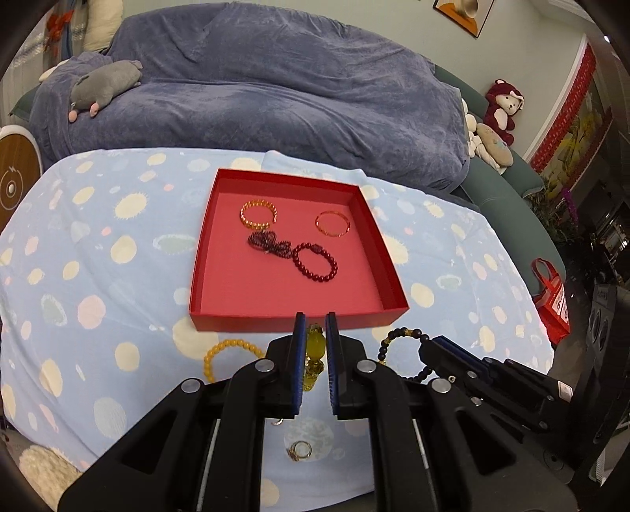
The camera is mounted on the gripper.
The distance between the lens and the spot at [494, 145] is 1336 mm.
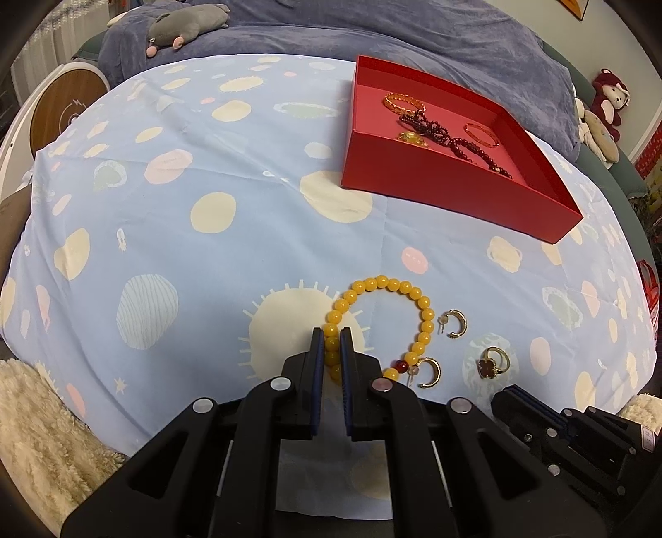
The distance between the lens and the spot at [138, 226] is 141 mm.
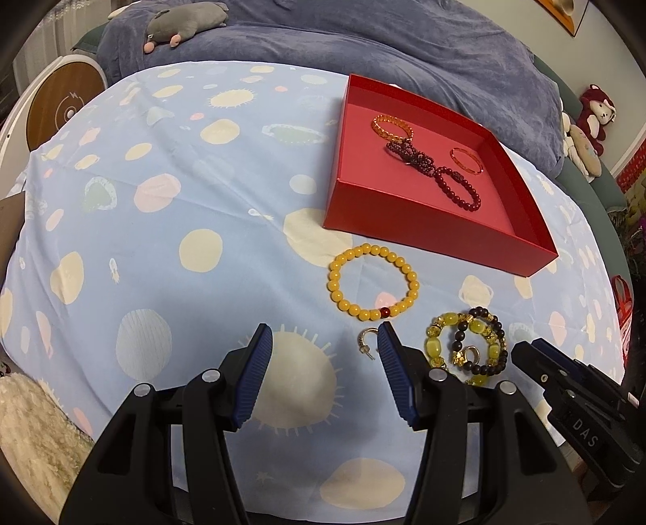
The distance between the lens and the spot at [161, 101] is 251 mm.
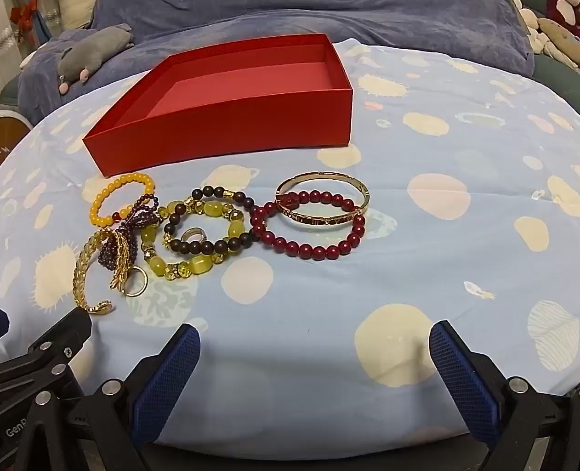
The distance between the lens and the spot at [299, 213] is 183 mm.
